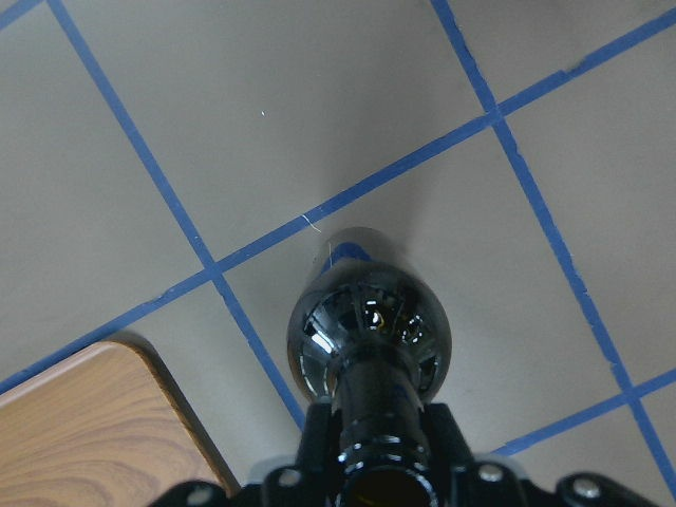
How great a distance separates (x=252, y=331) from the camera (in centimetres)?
39.0

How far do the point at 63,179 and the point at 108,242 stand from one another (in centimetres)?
5.9

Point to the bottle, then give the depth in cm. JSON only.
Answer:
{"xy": [371, 316], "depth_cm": 20.4}

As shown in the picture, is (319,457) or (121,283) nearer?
(319,457)

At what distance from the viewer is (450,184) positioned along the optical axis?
0.359 meters

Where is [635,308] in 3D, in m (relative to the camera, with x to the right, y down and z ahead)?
(0.219, 0.044, 0.365)

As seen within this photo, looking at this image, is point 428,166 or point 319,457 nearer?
point 319,457

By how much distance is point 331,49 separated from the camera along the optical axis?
0.349m

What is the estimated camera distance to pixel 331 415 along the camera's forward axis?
0.150 meters

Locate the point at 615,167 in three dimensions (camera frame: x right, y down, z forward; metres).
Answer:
(0.194, -0.060, 0.349)

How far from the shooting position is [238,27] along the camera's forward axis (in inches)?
13.81

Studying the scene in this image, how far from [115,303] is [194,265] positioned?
0.075m

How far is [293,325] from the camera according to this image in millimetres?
223

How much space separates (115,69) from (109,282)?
164mm

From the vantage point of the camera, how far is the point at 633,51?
33.5cm

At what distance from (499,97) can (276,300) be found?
22.4 centimetres

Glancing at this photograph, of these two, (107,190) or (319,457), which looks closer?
(319,457)

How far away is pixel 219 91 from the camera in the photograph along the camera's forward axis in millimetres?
359
